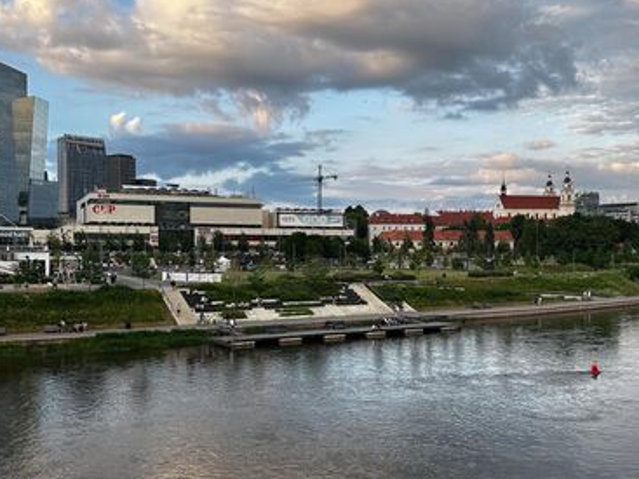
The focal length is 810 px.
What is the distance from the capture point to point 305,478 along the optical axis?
29.5 metres

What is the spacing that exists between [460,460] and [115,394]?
71.0 feet

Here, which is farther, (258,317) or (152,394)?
(258,317)

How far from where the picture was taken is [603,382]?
48.4 metres

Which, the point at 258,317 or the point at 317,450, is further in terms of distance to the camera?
the point at 258,317

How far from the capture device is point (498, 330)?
7557cm

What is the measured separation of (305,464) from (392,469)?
3.38m

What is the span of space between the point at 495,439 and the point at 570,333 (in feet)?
135

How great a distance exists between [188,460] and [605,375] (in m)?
29.8

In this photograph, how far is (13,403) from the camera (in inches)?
1689

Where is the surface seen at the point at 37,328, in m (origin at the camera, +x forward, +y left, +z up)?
(66.55, 23.10, -7.30)

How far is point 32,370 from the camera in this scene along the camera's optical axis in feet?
173

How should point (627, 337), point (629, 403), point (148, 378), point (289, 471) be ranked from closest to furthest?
point (289, 471) → point (629, 403) → point (148, 378) → point (627, 337)

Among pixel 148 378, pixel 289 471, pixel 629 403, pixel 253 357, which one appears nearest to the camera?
pixel 289 471

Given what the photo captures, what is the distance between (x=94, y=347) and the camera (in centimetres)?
6107

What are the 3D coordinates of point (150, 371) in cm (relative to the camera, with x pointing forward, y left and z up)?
(5266, 1095, -860)

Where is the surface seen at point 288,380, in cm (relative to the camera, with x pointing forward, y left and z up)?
(5041, 194, -878)

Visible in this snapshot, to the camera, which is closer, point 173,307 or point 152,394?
point 152,394

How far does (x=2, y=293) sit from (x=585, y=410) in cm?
5084

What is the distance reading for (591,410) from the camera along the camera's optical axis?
133ft

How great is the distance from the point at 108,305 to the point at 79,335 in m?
8.59

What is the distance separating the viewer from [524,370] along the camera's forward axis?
5290 centimetres

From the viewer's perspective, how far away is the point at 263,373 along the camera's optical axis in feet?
173
